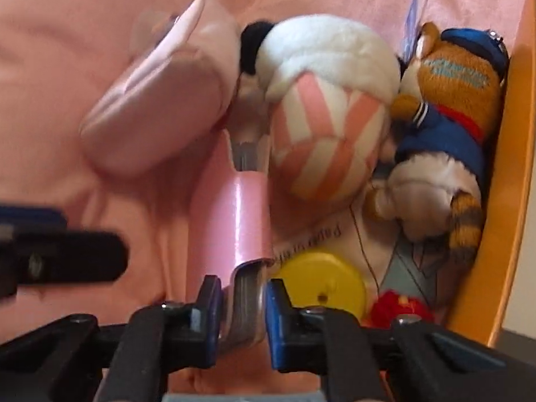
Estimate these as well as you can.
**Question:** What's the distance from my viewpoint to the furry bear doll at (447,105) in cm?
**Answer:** 20.4 cm

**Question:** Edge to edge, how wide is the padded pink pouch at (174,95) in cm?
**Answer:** 5.0 cm

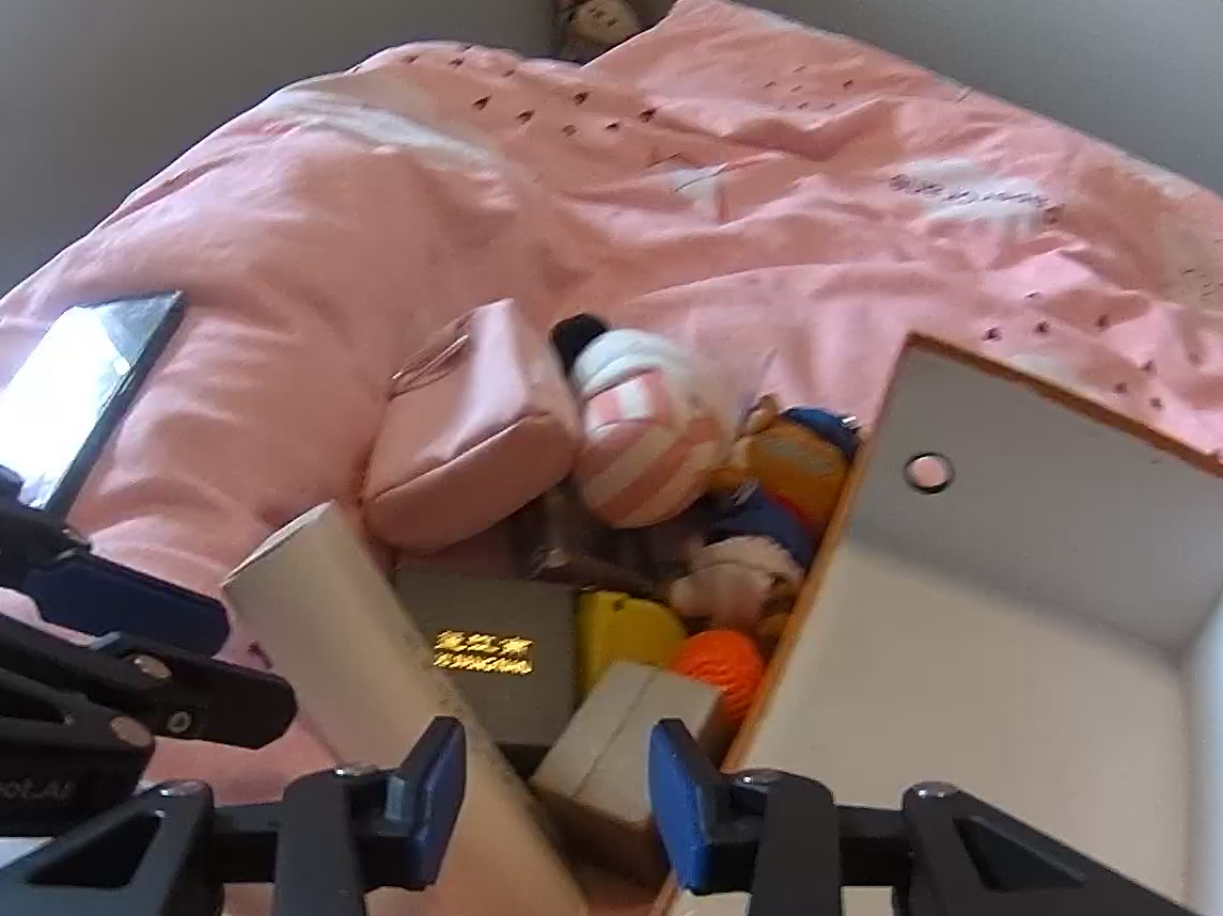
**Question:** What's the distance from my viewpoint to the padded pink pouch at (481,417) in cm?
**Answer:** 29.1 cm

